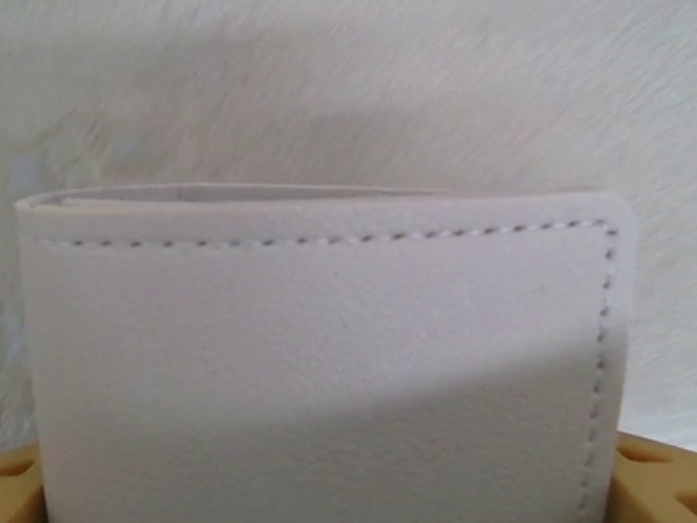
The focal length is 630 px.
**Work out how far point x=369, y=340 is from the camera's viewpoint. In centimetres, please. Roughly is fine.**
6

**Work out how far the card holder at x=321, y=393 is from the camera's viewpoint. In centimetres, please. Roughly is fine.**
6

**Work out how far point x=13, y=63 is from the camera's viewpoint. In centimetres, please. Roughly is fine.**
12

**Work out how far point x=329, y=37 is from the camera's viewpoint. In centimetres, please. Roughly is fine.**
12

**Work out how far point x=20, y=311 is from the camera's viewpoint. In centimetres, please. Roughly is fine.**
12

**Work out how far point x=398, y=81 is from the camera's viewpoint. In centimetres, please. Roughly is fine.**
13

